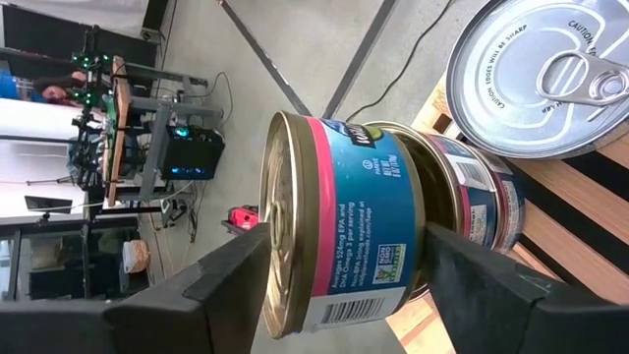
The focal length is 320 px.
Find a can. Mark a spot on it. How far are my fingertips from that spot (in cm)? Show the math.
Where the fingertips would meet: pixel (346, 235), depth ≈ 11.0 cm
Can: pixel (341, 201), depth ≈ 9.5 cm
Forward = object depth − fingertip depth = 9.5 − 11.0 = -1.5 cm
Right of the fingertips ≈ -0.3 cm
Down from the fingertips ≈ -1.3 cm
Distance = √(forward² + right² + down²) = √((-1.5)² + (-0.3)² + (-1.3)²) = 2.0 cm
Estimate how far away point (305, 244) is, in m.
0.092
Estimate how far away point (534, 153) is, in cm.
14.6
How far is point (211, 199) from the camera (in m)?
3.216
